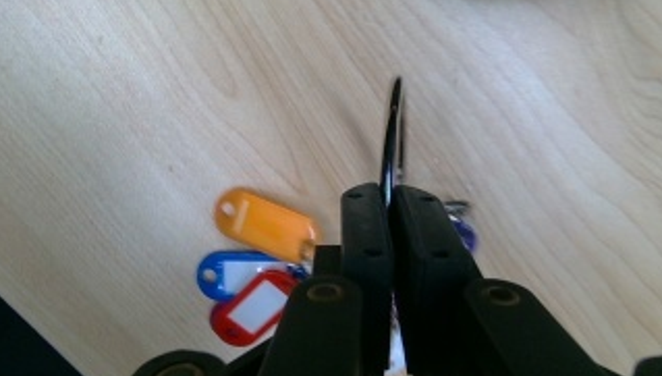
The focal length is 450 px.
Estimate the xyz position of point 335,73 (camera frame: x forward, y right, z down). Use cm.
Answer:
(18.7, 0.2, -4.7)

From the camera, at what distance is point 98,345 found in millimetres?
206

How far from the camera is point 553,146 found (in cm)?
20.0

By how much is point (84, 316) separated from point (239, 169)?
0.321 feet

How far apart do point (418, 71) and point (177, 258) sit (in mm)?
131

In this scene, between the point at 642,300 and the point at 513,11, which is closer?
the point at 513,11

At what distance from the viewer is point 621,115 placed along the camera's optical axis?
0.199 m

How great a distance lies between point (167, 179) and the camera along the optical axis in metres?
0.192

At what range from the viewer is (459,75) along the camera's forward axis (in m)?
0.190

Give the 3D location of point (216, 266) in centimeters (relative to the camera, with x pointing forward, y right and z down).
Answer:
(19.8, -5.0, 3.5)

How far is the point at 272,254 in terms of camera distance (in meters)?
0.194

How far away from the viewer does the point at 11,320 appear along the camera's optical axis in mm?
272

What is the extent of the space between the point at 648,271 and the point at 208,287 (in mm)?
214

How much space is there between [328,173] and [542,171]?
0.320ft

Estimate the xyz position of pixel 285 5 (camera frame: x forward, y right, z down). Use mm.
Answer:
(181, -18, -72)

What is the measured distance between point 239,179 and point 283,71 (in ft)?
0.159

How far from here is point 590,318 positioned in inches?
8.65

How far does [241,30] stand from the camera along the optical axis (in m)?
0.182

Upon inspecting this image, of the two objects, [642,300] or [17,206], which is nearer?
[17,206]

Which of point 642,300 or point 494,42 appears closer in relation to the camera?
point 494,42

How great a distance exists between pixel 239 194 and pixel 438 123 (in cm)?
9.1
